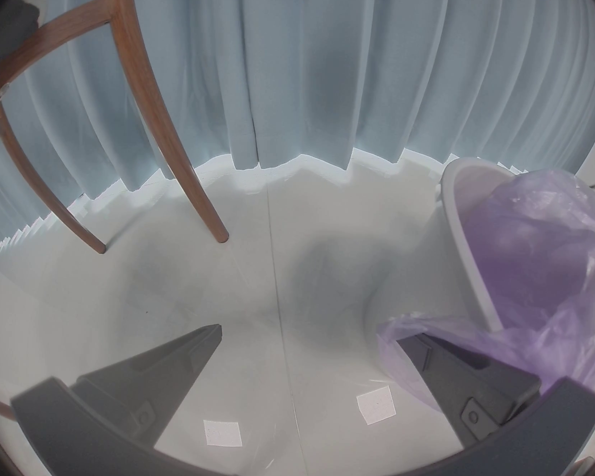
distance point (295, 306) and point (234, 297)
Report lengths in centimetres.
10.4
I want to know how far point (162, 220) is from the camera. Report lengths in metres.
0.398
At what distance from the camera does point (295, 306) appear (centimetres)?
29.5
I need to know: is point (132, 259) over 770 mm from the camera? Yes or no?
no
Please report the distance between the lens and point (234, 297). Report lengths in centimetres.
30.0
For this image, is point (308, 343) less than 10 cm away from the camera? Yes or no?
no
